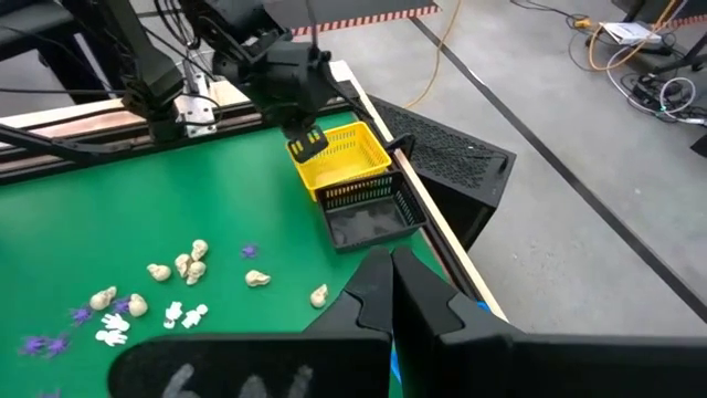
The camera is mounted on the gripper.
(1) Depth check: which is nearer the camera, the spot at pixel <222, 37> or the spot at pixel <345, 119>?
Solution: The spot at pixel <222, 37>.
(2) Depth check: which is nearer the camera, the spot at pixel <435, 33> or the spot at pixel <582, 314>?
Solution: The spot at pixel <582, 314>.
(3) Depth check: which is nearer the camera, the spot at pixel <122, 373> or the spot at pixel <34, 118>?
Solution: The spot at pixel <122, 373>.
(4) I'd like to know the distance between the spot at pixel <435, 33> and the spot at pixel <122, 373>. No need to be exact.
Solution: 283 cm.
